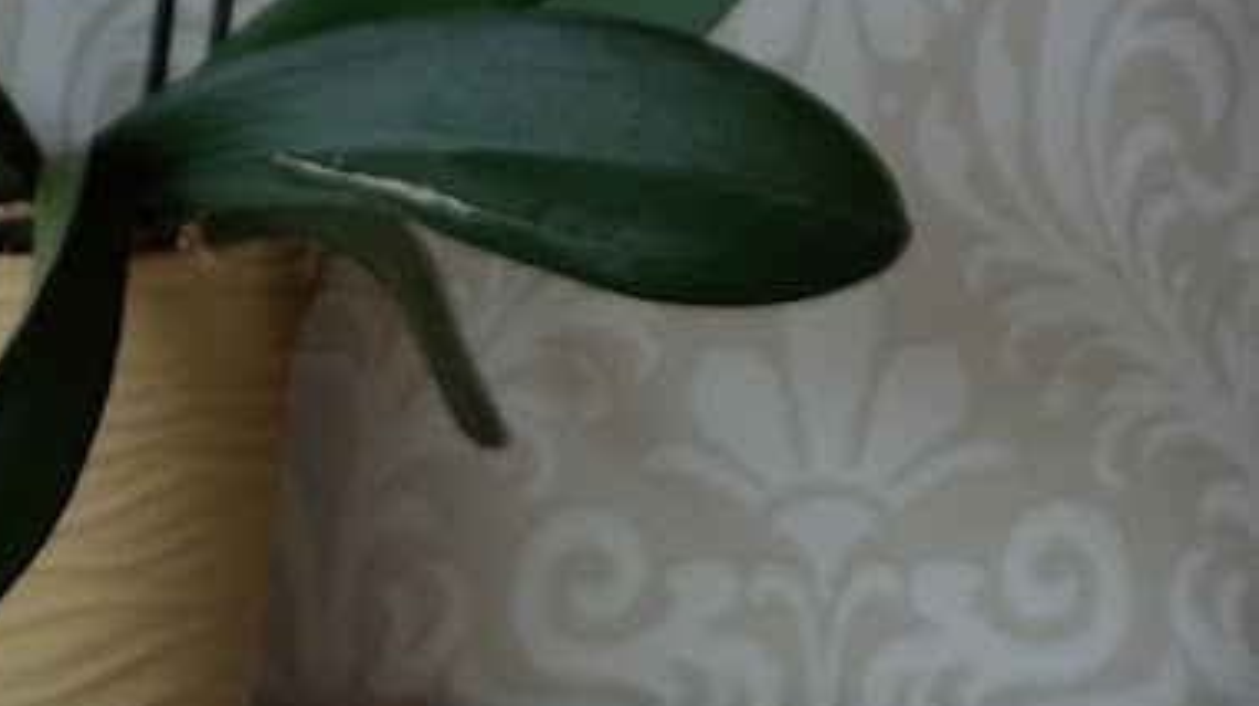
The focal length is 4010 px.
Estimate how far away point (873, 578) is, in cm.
118.0
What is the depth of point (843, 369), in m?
1.17
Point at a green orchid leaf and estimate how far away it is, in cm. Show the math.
Location: (541, 150)
Edge pixels: (130, 111), (899, 197)
Size in the image = √((899 - 130)² + (197 - 111)²) = 774 px
Physical size ≈ 17.2 cm
Distance = focal length × physical size / size in the image = 4010 × 17.2 / 774 = 89.1 cm
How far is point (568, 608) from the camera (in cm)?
117.6
